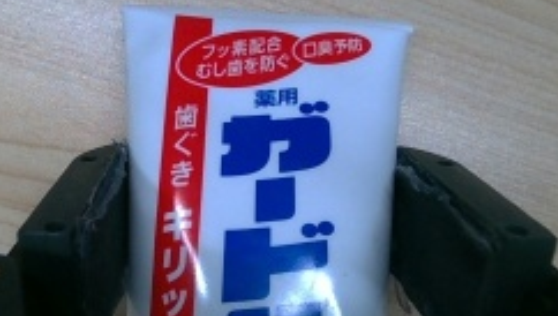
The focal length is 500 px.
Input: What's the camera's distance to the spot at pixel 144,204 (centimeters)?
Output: It's 8.0 centimeters away.
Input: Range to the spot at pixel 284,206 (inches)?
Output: Approximately 3.4 inches.
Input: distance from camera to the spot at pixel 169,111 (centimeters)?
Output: About 9.1 centimeters from the camera.
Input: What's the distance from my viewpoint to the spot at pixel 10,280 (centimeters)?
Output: About 5.9 centimeters from the camera.
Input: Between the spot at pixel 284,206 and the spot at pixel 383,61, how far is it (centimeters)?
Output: About 3.7 centimeters.
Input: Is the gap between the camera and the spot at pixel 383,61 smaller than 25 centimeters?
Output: Yes.
